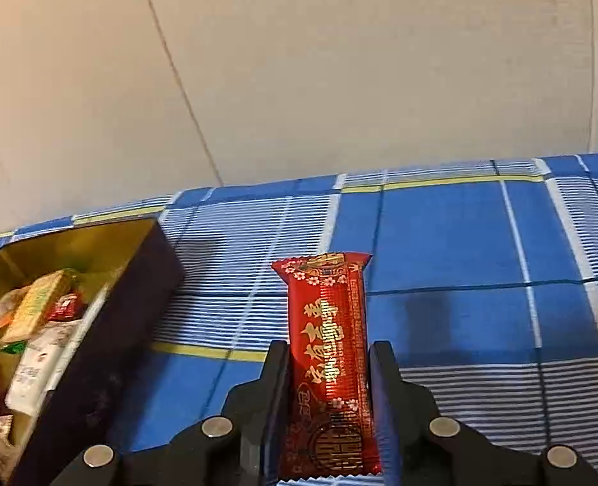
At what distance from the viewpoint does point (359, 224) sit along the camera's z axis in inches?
11.12

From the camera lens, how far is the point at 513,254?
215 millimetres

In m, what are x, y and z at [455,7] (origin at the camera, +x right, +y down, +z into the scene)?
(0.122, -0.191, 0.258)

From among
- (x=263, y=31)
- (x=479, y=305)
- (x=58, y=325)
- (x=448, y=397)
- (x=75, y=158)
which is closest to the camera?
(x=448, y=397)

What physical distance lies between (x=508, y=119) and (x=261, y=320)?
0.900ft

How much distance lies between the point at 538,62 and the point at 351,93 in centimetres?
17.1

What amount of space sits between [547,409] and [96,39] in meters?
0.481

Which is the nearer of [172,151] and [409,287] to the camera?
[409,287]

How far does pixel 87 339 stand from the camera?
19.3cm

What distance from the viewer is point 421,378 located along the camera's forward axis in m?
0.177

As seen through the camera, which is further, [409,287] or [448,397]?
[409,287]

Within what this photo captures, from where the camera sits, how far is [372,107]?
1.098 feet

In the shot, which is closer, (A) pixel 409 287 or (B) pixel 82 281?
(A) pixel 409 287

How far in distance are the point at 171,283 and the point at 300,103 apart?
197mm

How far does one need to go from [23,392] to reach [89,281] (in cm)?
13.6

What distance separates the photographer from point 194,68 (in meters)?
0.345

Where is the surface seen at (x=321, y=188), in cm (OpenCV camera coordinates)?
(1.9, -4.7, 33.3)

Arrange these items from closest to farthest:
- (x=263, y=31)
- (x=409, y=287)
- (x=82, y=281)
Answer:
(x=409, y=287) → (x=263, y=31) → (x=82, y=281)

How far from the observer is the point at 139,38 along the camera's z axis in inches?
13.04

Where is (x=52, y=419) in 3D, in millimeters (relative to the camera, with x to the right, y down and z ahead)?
(-128, 89, 158)

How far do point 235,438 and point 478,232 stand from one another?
0.216 metres

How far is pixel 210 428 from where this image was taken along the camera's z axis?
77mm

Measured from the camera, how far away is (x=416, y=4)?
0.265m
